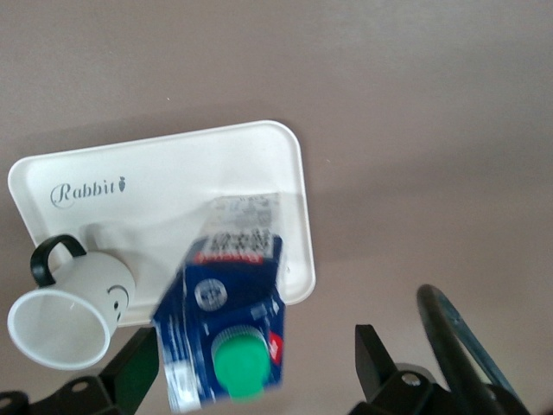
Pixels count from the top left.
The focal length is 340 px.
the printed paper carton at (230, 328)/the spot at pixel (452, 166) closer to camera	printed paper carton at (230, 328)
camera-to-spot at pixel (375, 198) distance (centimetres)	37.8
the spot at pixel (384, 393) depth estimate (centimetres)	9.8
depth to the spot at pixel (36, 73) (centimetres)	32.2
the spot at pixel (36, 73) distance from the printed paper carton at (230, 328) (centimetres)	32.5
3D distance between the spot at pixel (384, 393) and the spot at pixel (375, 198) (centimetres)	29.8
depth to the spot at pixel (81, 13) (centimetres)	30.5
